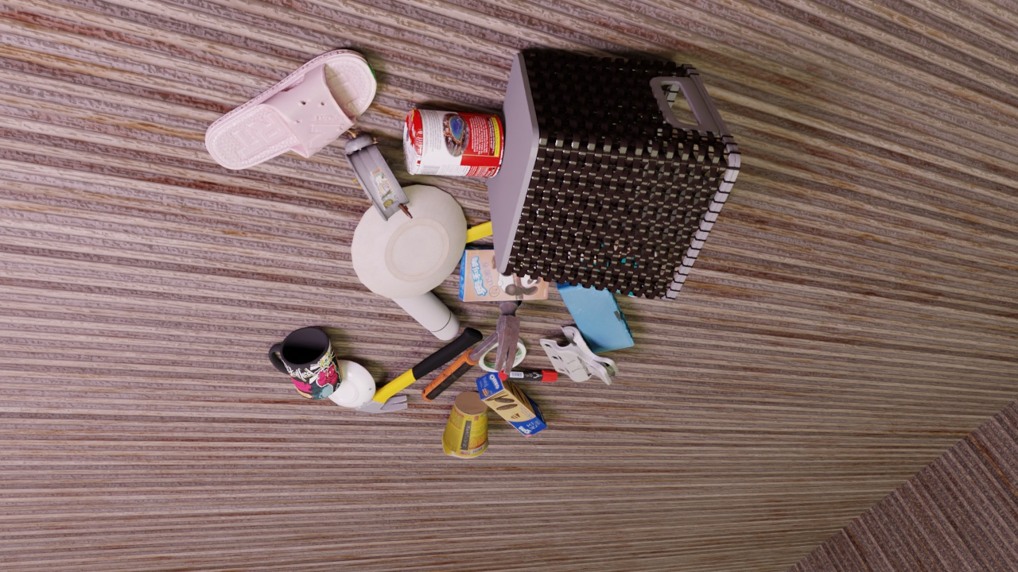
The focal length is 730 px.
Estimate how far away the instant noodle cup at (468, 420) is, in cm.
149.5
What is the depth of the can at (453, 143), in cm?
98.7
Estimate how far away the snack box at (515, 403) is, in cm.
151.4
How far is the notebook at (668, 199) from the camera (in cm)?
121.8
